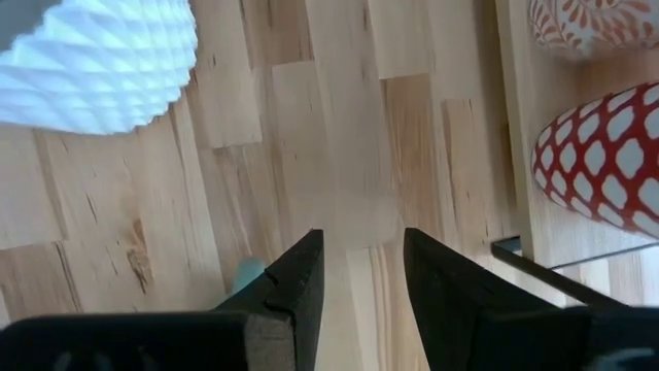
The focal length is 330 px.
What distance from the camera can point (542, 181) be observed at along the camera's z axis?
20.7 centimetres

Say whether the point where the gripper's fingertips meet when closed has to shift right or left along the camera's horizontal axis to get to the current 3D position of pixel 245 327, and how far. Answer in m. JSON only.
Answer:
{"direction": "left", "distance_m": 0.020}

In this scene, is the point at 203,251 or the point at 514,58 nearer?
the point at 514,58

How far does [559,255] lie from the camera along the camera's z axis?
0.729 feet

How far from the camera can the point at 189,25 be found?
19.4 centimetres

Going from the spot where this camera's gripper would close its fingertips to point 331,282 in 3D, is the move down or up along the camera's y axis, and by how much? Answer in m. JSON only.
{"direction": "down", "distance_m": 0.052}

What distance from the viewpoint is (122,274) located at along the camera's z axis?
8.71 inches

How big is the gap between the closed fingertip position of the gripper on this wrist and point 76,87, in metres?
0.12

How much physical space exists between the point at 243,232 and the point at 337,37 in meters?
0.15

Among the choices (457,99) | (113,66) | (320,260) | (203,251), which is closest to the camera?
(320,260)

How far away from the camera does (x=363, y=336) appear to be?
0.25m

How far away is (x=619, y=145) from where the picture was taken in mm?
149

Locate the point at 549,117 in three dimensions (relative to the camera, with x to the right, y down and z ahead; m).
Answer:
(0.138, -0.044, 0.214)

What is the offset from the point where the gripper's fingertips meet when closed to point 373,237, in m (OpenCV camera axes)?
(0.017, 0.019, 0.139)

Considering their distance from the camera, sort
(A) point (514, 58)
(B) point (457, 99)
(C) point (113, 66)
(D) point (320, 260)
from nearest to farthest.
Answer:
(D) point (320, 260), (C) point (113, 66), (A) point (514, 58), (B) point (457, 99)

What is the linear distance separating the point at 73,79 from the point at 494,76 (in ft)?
0.85

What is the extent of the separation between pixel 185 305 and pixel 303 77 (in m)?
0.18

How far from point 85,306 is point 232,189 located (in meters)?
0.12

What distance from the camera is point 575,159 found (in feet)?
0.57

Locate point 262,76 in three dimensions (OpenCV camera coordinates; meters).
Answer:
(-0.050, -0.075, 0.226)

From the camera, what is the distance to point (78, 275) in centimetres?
21.7

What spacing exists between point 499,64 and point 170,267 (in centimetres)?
28.3

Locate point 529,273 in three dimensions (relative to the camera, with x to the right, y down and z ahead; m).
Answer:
(0.129, 0.058, 0.221)

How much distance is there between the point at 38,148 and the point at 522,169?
0.31 m

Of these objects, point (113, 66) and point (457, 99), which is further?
point (457, 99)

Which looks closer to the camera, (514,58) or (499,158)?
(514,58)

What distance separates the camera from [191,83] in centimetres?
21.9
